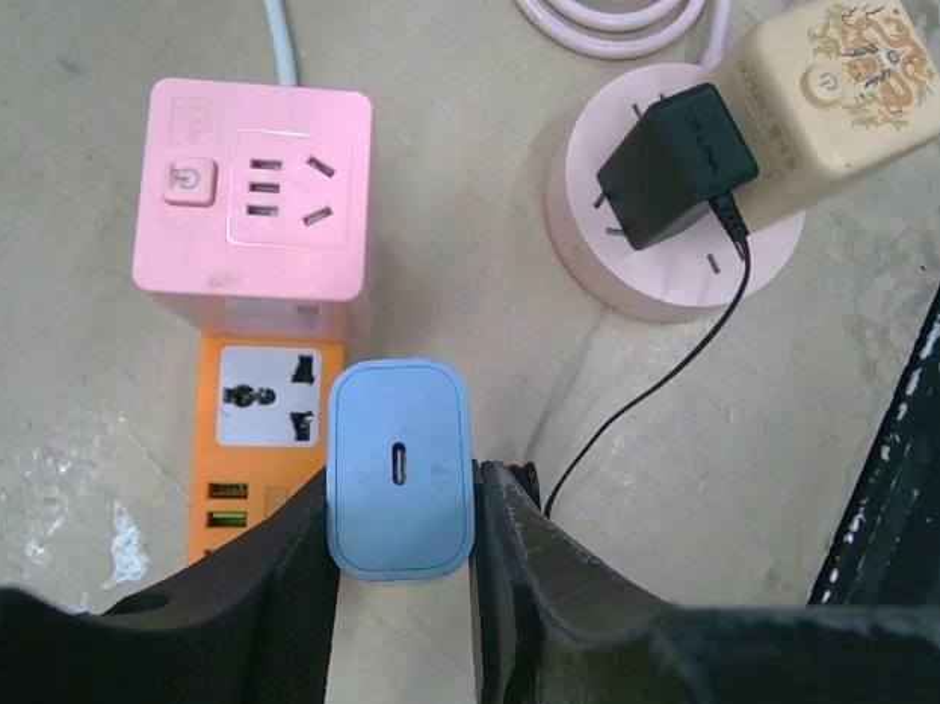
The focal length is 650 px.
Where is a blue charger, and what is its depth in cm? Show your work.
Location: (401, 469)
Edge pixels: (400, 360), (400, 579)
Apparent size = 579 − 360 = 219 px
Physical size ≈ 4.1 cm
Distance from the camera = focal length × physical size ÷ apparent size = 650 × 4.1 ÷ 219 = 12.2 cm
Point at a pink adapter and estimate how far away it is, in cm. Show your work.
Location: (248, 260)
Edge pixels: (139, 202), (366, 216)
Apparent size = √((366 − 139)² + (216 − 202)²) = 227 px
Physical size ≈ 5.7 cm
Distance from the camera = focal length × physical size ÷ apparent size = 650 × 5.7 ÷ 227 = 16.3 cm
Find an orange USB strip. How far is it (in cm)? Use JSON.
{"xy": [257, 404], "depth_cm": 21.7}
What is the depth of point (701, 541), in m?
0.265
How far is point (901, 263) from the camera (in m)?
0.293
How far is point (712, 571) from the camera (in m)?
0.264
